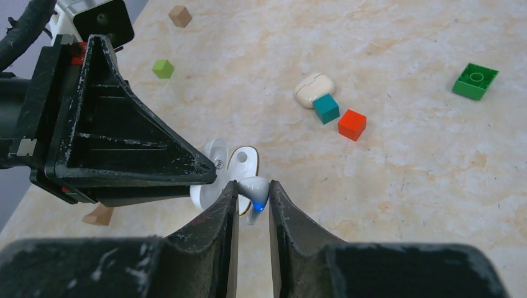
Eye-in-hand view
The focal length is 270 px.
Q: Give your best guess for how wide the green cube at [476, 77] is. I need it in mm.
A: roughly 34 mm
